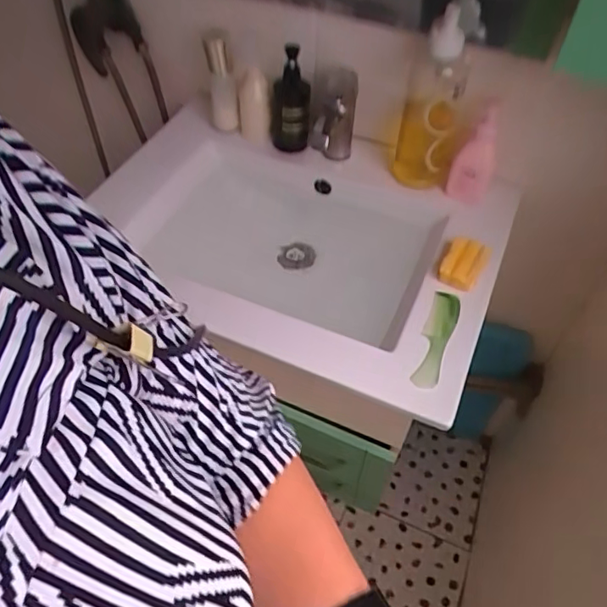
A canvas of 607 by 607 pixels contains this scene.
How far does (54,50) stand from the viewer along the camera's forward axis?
38.26 inches

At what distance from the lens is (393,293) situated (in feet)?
3.350

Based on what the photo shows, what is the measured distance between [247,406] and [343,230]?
0.630 metres

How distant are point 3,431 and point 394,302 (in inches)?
35.71

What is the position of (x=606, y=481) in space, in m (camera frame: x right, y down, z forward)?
(0.690, 0.404, 1.254)

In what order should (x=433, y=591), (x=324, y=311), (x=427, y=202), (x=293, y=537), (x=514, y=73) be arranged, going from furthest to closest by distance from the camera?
(x=433, y=591), (x=324, y=311), (x=427, y=202), (x=514, y=73), (x=293, y=537)

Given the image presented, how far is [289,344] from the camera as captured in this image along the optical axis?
67.5cm

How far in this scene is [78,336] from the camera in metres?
0.209

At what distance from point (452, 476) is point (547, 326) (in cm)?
45.6

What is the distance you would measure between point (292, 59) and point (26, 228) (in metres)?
0.629

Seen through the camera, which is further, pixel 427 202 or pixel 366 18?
pixel 427 202

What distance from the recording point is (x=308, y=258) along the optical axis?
0.806m

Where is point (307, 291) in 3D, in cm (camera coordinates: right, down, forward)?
(0.7, -2.3, 102.2)

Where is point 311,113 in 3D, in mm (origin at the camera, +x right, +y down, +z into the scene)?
(12, -293, 850)

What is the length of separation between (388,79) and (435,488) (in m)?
0.996

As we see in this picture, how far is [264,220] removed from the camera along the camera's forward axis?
0.953 metres

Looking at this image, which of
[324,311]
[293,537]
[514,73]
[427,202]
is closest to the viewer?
[293,537]

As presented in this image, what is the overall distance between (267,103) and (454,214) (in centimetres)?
33.9

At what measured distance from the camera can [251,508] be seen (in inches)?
13.49

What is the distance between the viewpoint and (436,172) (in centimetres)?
85.2

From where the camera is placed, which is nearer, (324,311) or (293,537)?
(293,537)

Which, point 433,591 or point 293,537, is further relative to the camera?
point 433,591

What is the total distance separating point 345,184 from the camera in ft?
2.890
